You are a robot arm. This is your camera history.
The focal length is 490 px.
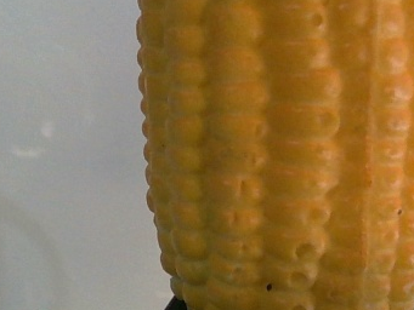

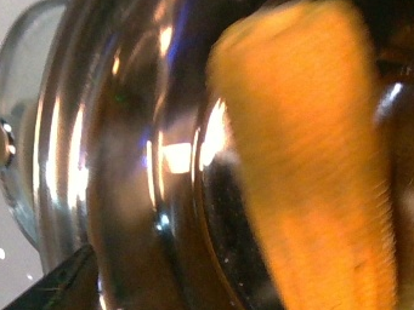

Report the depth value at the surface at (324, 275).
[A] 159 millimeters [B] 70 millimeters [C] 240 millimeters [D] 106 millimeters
[A]
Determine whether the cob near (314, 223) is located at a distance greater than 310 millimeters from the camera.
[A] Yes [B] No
[B]
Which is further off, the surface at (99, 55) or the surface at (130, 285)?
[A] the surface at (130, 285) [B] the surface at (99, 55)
[A]
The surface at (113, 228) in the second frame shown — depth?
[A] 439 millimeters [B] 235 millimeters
[B]
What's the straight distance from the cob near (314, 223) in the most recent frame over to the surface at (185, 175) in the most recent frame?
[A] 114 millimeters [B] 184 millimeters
[A]
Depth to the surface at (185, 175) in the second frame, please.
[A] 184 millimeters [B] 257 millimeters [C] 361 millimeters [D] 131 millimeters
[B]
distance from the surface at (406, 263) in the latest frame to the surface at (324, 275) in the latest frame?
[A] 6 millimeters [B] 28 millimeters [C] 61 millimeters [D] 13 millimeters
[C]
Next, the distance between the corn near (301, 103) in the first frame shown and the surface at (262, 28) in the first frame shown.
11 millimeters.
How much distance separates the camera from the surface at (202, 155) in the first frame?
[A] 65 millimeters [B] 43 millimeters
[A]
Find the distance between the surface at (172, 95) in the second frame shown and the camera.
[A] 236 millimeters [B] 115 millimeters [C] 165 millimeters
[A]
